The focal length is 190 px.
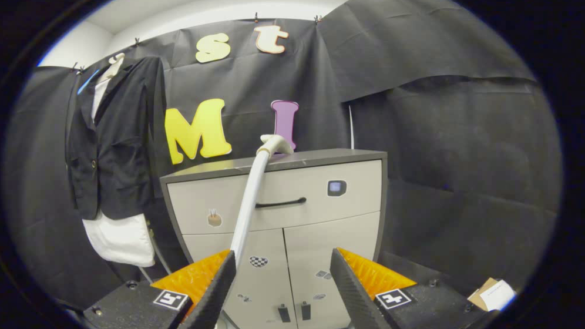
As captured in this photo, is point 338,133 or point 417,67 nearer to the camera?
point 417,67

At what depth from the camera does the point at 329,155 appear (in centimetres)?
45.1

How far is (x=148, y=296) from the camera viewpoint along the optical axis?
0.159 feet

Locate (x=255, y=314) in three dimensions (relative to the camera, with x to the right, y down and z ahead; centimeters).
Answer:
(-11.0, 52.4, 41.1)

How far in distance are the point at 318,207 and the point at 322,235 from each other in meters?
0.081

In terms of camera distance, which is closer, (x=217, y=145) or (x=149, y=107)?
(x=149, y=107)

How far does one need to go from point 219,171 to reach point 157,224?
520 millimetres

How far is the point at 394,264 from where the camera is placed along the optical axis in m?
0.717

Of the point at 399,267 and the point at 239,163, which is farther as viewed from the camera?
the point at 399,267

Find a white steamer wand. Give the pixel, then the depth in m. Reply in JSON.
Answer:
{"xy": [251, 199], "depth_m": 0.324}

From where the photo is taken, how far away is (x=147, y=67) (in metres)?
0.418

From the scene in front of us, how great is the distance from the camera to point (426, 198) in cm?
60.6

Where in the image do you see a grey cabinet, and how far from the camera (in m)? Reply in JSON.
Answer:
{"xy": [280, 240], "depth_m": 0.399}

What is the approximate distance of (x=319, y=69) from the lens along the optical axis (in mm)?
945

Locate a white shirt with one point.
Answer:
[122,237]

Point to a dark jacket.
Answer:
[113, 140]

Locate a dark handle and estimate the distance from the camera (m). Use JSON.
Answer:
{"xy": [280, 202], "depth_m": 0.390}

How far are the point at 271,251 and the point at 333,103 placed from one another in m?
0.855

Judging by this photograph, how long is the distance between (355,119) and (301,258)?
0.790 m

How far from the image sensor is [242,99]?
2.805 ft

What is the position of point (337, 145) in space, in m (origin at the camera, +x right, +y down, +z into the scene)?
(0.233, -0.116, 0.979)

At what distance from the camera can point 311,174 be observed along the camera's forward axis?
0.398m
